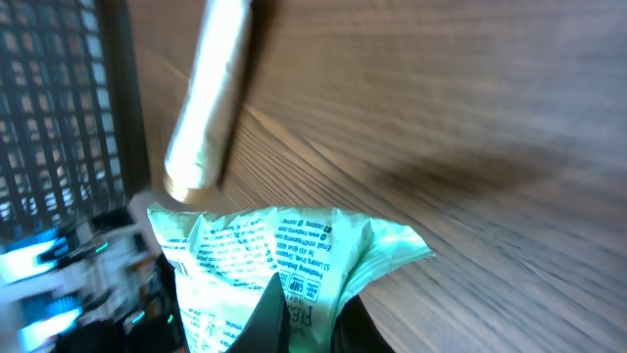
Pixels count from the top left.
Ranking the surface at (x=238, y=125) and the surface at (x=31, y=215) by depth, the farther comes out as the surface at (x=31, y=215).
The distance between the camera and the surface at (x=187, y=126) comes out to 254 mm.
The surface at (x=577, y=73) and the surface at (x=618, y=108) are 16 mm apart.
